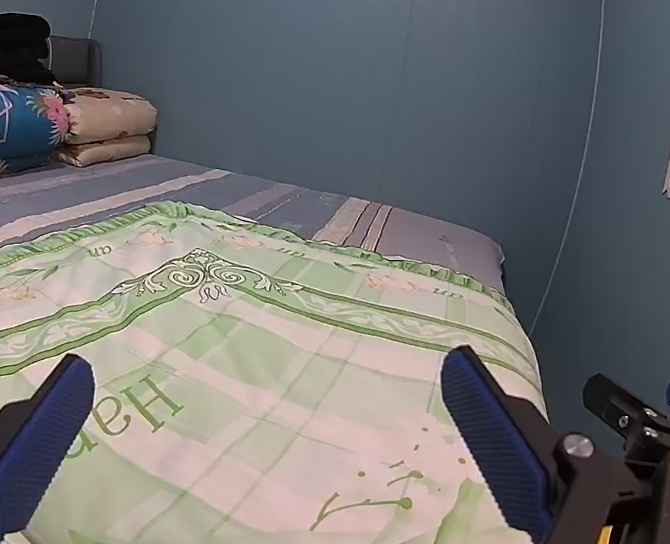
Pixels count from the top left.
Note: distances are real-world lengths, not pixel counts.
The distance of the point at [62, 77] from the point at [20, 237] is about 1.61 meters.
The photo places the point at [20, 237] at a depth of 0.81 meters.
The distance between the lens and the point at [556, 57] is 1.51 meters.
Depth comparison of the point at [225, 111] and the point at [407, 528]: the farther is the point at [225, 111].
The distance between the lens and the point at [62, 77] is 1.84 meters.
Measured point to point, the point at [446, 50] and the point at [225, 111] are 1.08 meters apart.
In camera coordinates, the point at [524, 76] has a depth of 1.58 meters.
